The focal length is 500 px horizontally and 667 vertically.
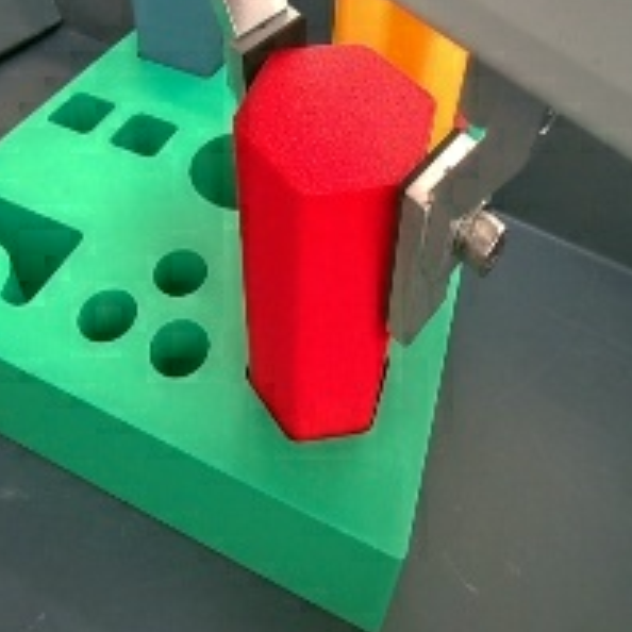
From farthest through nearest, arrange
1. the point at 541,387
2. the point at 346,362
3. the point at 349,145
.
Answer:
the point at 541,387
the point at 346,362
the point at 349,145

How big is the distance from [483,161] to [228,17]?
75mm

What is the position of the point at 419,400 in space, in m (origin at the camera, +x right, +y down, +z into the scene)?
(0.038, 0.024, 0.184)

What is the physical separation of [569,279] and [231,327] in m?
0.22

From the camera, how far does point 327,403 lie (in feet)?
0.51

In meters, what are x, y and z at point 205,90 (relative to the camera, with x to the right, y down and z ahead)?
(-0.066, -0.101, 0.299)

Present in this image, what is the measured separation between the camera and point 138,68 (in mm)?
308

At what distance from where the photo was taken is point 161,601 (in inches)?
7.32

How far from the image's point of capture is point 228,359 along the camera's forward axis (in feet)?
0.62

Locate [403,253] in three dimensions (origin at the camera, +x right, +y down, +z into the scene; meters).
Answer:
(0.020, -0.011, 0.116)

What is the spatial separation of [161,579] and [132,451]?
0.136 feet

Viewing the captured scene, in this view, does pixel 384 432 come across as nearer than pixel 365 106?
No

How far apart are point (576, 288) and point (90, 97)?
0.976 ft

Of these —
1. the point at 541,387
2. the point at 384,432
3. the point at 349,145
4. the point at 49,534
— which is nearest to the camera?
the point at 349,145

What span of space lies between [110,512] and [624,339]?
0.27 metres

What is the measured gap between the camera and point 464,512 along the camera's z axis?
0.21 metres

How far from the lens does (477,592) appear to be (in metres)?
0.20

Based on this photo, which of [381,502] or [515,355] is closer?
[381,502]

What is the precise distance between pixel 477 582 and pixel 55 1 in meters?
0.47

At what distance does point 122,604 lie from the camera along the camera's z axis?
184 millimetres

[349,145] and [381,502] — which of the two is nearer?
[349,145]

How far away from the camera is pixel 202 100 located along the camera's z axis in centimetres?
29.4

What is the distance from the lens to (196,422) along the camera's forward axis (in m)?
0.17
